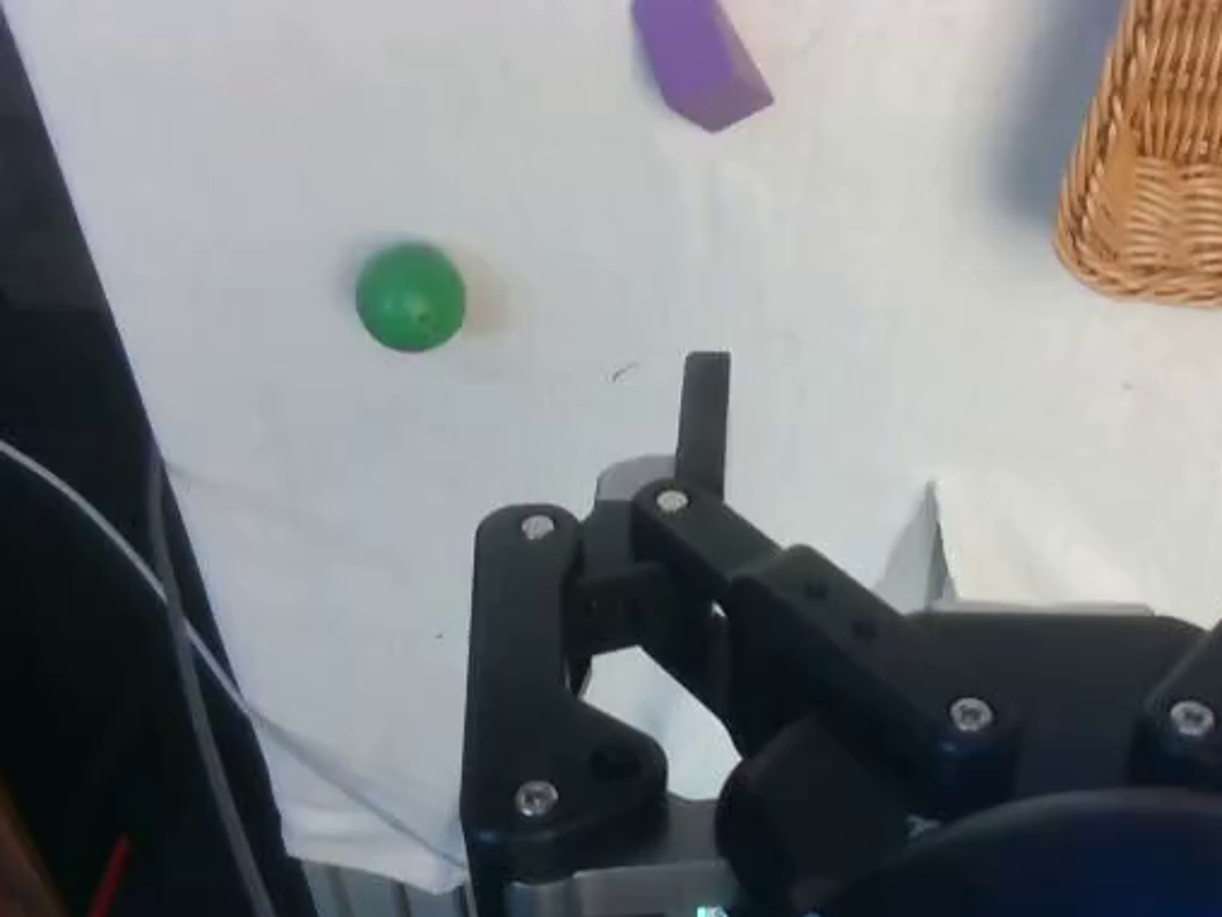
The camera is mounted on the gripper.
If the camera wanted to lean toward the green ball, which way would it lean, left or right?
Left

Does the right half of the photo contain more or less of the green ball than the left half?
Less

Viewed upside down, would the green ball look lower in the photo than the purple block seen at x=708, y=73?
No

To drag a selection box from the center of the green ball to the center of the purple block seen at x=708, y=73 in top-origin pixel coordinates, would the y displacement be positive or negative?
Negative

